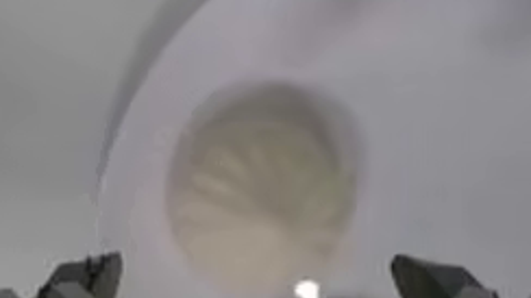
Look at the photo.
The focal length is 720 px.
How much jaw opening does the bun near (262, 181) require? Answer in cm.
8.7
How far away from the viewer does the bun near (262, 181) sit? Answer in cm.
33.9
